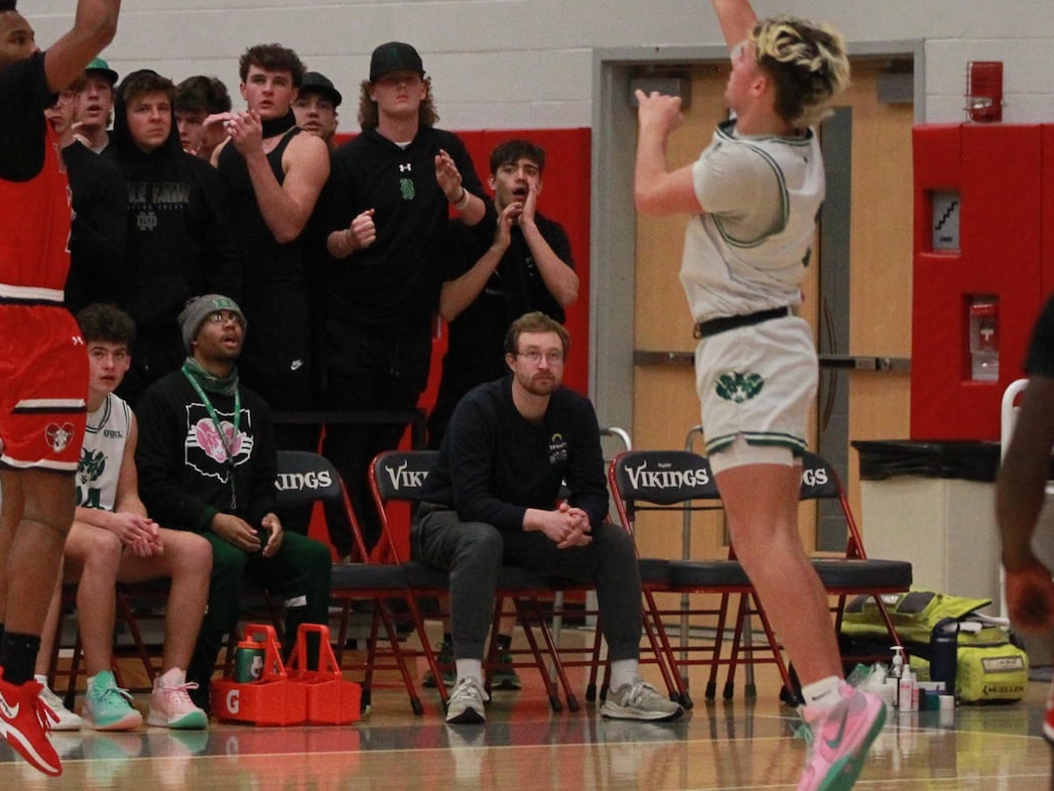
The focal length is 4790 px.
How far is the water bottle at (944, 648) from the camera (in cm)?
1871.9
